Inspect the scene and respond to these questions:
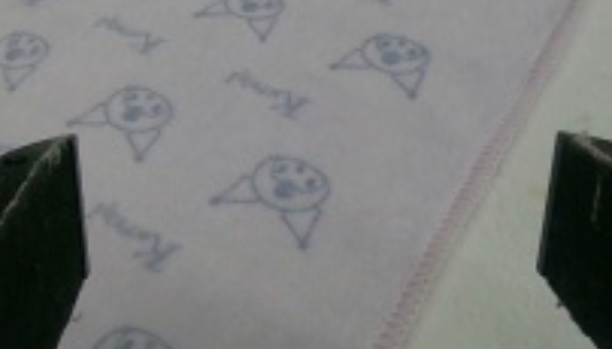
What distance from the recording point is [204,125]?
0.189 m

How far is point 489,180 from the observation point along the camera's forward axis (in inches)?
6.99

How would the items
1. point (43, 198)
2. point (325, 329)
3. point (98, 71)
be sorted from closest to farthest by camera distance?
point (43, 198) → point (325, 329) → point (98, 71)

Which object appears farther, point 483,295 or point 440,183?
point 440,183

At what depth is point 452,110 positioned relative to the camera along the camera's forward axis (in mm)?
194

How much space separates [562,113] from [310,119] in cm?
7.1

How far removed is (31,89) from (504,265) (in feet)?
0.478

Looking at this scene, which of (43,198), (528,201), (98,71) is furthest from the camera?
(98,71)

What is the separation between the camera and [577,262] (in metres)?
0.094

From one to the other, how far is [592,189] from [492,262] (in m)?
0.074

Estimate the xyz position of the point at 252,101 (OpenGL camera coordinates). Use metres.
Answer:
(-0.016, 0.022, -0.196)

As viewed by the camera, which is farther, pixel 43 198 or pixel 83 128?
pixel 83 128

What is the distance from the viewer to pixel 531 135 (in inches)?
7.39

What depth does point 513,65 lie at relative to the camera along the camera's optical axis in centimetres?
20.7

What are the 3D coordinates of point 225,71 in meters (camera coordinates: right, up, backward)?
(-0.026, 0.032, -0.205)

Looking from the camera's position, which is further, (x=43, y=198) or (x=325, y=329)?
(x=325, y=329)

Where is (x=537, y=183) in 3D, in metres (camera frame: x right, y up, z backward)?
(0.059, -0.002, -0.177)

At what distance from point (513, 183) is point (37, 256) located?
0.131 m

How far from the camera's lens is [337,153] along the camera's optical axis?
0.183 metres

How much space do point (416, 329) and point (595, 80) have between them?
10.2 cm

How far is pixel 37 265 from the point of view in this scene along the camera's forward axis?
79 mm

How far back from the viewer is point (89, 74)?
204 mm

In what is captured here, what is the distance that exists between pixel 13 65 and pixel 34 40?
13 millimetres
